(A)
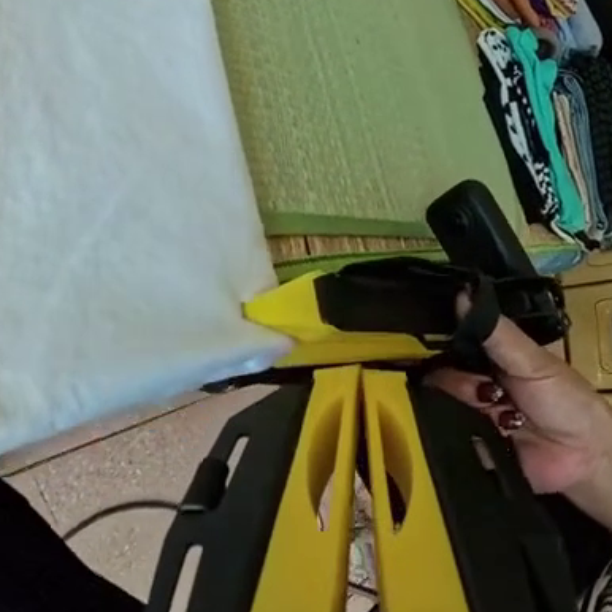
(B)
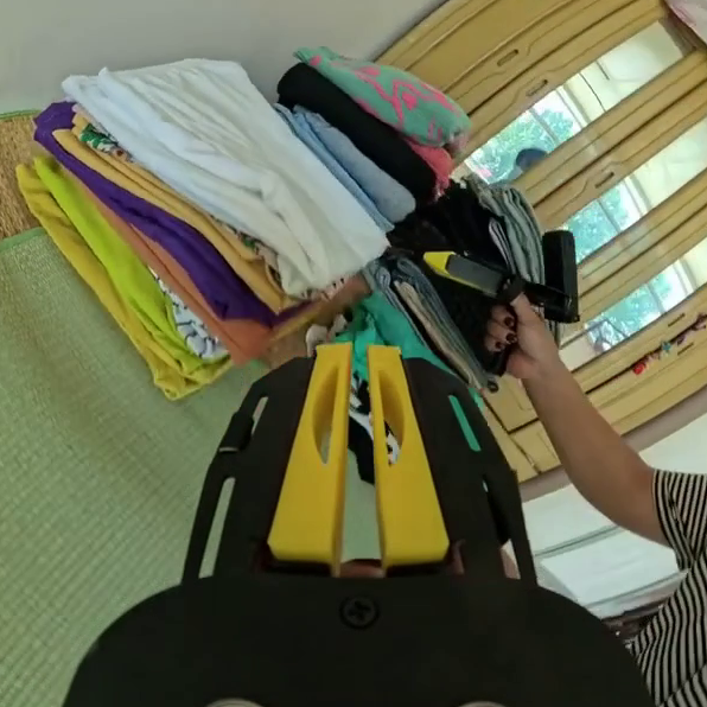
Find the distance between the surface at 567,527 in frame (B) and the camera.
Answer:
~165.7 centimetres.
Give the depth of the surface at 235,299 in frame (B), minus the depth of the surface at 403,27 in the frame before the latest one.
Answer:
-19.5 centimetres.
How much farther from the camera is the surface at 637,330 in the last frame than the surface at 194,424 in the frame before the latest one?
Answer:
20.8 centimetres.
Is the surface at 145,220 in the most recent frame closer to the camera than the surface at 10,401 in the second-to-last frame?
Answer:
No.
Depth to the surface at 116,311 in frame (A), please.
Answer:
~17.7 centimetres.
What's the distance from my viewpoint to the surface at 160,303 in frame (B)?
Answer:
~34.9 centimetres.
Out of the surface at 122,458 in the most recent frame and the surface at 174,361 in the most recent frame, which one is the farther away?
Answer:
The surface at 174,361 in the most recent frame.
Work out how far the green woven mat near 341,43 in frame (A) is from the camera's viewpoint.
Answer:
~38.1 centimetres.
